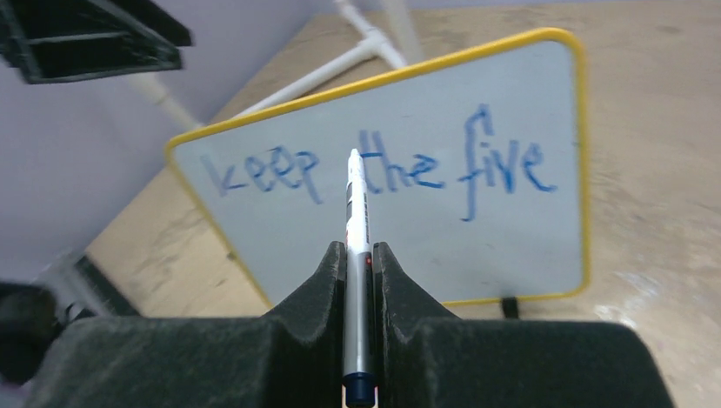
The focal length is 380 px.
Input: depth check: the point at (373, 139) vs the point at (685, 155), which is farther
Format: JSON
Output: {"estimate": "point at (685, 155)"}
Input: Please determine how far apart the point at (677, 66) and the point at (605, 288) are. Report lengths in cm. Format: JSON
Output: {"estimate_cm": 29.1}
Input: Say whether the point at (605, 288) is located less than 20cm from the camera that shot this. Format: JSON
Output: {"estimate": false}
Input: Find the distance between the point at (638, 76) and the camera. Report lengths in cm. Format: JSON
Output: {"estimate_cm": 42.8}
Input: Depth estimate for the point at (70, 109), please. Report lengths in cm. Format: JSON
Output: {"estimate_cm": 62.7}
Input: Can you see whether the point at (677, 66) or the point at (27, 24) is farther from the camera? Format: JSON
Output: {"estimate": "point at (677, 66)"}
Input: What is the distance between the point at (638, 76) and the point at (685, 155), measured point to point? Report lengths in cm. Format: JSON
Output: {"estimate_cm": 12.6}
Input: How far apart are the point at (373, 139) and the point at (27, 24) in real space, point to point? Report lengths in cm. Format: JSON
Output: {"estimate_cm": 21.0}
